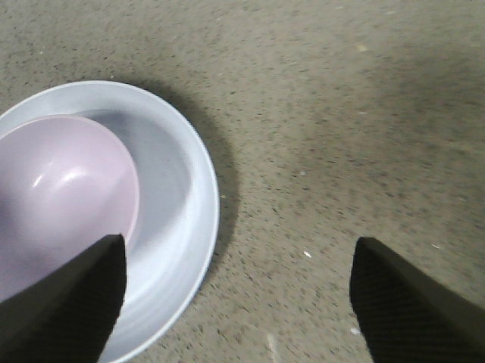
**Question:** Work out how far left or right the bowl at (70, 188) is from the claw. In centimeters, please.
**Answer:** Roughly 13.8 cm left.

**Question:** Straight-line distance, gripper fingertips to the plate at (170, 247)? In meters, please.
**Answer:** Distance is 0.179 m.

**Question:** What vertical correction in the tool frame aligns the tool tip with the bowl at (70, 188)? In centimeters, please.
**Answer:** It's 5.6 cm down.

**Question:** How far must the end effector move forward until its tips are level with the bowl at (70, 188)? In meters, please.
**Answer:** Estimated 0.181 m.

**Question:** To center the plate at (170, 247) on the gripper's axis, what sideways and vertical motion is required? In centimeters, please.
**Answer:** Shift 5.3 cm left and 9.0 cm down.

